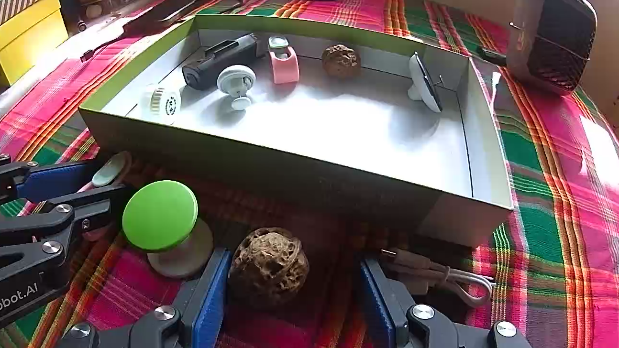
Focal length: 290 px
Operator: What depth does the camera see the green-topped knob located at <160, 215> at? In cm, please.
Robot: 10.8 centimeters
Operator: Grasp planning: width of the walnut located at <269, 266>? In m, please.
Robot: 0.029 meters
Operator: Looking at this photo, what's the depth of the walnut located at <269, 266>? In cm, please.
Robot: 10.2 centimeters
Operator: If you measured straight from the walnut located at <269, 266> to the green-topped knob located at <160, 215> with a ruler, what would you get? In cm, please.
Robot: 4.7 centimeters
